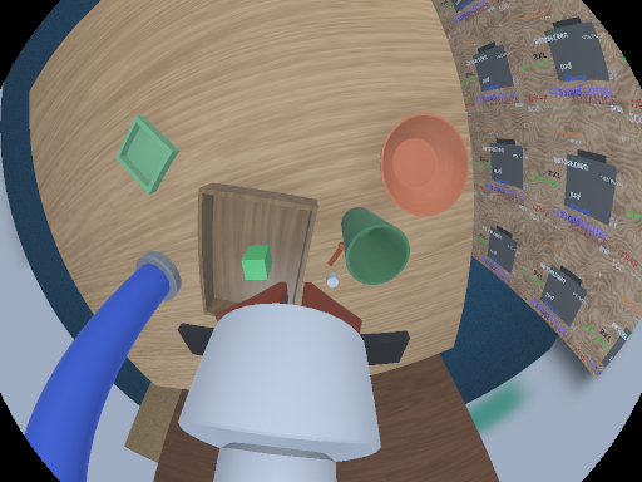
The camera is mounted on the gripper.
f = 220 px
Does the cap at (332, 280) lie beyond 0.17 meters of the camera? yes
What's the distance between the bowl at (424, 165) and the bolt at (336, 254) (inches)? approximately 6.7 inches
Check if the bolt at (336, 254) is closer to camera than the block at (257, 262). no
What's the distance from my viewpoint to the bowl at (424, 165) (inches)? approximately 10.3 inches
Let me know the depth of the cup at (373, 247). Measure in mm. approximately 269 millimeters
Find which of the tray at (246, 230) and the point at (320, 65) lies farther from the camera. the tray at (246, 230)
